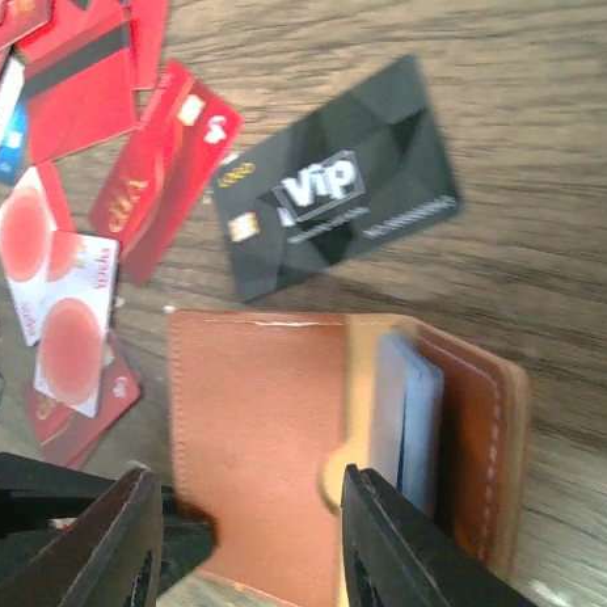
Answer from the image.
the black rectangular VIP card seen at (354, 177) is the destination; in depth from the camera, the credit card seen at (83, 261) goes closer
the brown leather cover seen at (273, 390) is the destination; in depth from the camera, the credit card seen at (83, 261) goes closer
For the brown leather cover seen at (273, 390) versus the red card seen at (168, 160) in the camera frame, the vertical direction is down.
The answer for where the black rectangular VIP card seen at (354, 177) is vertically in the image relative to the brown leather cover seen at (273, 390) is up.
